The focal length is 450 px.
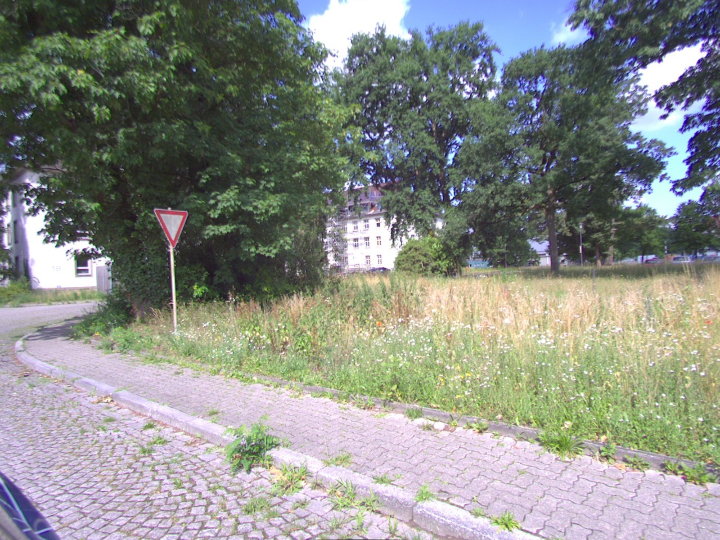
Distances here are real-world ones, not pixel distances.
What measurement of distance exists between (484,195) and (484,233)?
14064 millimetres

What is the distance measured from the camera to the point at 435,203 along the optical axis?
4369 cm

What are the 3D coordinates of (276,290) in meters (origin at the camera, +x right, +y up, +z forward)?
(-2.44, -0.58, 13.09)

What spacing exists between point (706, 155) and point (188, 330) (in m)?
25.2

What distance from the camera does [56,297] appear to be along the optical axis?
36.8 m

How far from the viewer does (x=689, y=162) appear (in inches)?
882

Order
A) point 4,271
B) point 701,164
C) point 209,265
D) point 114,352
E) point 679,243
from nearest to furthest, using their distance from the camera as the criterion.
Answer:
point 114,352 < point 209,265 < point 701,164 < point 4,271 < point 679,243

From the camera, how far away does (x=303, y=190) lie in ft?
47.9

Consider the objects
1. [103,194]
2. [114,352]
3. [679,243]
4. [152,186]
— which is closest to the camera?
[114,352]

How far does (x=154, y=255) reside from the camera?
11.5m

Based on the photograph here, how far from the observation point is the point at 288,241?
1104cm

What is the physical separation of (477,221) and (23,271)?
4256 centimetres

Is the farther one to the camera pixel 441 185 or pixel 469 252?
pixel 441 185

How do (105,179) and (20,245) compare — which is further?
(20,245)

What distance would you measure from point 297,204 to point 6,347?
841 cm

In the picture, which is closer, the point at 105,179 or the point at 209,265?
the point at 105,179

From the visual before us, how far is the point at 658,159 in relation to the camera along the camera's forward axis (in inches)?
1230

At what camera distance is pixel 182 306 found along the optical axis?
11762 mm

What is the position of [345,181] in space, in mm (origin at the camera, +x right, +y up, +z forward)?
(-465, 2852, 14811)

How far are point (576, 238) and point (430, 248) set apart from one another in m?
32.4

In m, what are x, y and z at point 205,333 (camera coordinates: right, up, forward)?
(-3.02, -1.20, 8.79)

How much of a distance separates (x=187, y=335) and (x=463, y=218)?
27.1 m

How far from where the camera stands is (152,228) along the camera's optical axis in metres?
11.1
